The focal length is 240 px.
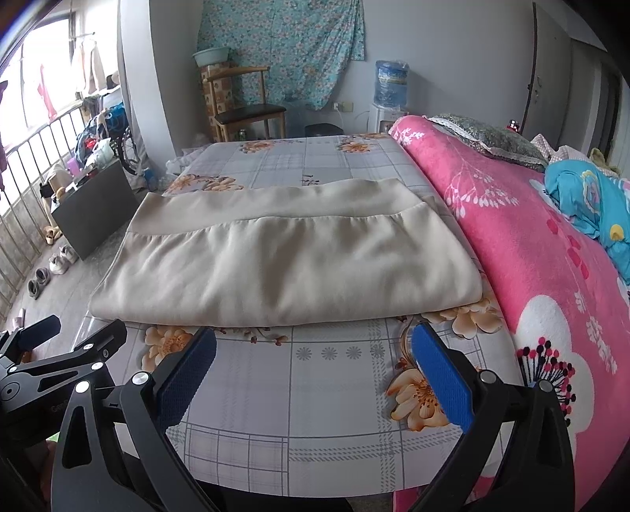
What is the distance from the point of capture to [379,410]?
0.184m

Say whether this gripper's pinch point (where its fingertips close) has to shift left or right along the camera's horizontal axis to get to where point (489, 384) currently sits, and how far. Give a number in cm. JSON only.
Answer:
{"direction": "right", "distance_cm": 5.8}

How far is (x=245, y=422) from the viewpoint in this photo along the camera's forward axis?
0.177 meters

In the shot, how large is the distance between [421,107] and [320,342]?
84.93 inches

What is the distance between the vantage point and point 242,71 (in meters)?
1.209

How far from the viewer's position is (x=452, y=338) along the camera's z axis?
217 millimetres

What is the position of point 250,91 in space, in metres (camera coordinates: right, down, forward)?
(-0.496, -1.367, 1.568)

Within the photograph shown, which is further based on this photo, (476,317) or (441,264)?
(441,264)

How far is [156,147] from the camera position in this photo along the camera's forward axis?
4.520 ft

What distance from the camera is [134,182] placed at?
146.2 centimetres

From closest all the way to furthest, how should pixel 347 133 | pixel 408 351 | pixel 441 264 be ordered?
1. pixel 408 351
2. pixel 441 264
3. pixel 347 133

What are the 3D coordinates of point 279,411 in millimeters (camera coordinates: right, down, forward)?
(-29, 135, 186)

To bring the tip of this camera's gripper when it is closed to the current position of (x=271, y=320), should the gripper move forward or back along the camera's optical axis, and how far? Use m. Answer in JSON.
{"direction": "forward", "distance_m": 0.094}

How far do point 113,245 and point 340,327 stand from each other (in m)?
1.445

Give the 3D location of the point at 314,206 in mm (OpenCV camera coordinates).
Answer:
(3, -74, 328)

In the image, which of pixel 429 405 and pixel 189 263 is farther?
pixel 189 263

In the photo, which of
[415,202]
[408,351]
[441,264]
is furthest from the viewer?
[415,202]

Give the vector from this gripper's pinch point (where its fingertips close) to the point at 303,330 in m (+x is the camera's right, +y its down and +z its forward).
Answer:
(-0.010, 0.036, 0.115)

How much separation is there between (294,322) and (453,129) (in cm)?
75.3

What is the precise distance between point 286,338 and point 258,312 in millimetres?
43

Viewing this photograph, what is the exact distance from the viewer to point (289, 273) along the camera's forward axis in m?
0.246

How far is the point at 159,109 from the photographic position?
45.97 inches

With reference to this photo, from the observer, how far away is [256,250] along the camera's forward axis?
0.826ft

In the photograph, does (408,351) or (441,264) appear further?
(441,264)

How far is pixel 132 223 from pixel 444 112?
2298 millimetres

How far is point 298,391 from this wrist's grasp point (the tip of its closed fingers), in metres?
0.110

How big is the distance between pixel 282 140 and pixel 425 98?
5.574 feet
